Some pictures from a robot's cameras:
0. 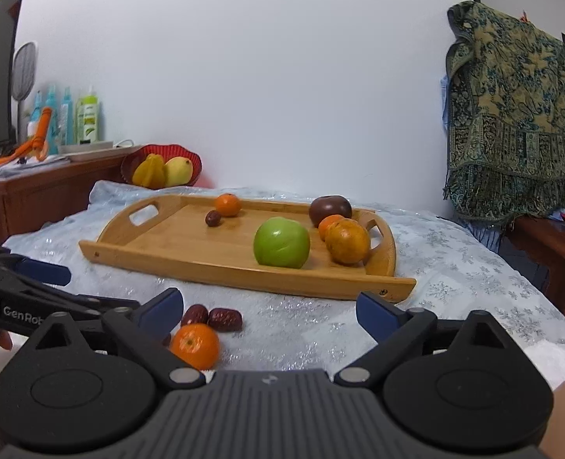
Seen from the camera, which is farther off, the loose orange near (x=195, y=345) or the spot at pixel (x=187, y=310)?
The spot at pixel (x=187, y=310)
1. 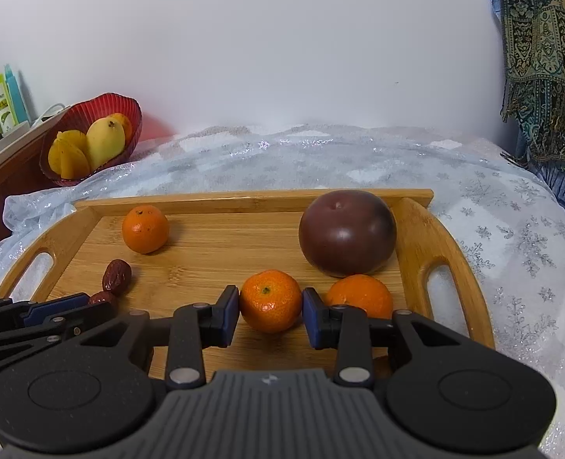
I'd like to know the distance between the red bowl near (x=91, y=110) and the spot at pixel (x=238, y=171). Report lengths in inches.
~15.8 inches
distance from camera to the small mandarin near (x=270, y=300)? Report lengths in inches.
~5.3 inches
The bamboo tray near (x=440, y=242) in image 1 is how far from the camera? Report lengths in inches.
~6.8 inches
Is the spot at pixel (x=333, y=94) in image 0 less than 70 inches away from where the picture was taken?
Yes
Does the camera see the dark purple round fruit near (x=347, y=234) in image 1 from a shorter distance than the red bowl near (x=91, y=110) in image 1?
Yes
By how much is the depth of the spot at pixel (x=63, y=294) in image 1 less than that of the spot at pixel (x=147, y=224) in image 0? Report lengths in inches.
7.8 inches
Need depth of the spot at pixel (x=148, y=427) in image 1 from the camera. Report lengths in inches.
~1.5 inches
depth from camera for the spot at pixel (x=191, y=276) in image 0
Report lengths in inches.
~11.3 inches
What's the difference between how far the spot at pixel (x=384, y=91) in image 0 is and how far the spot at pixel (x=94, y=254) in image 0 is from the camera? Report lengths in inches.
~16.4 inches
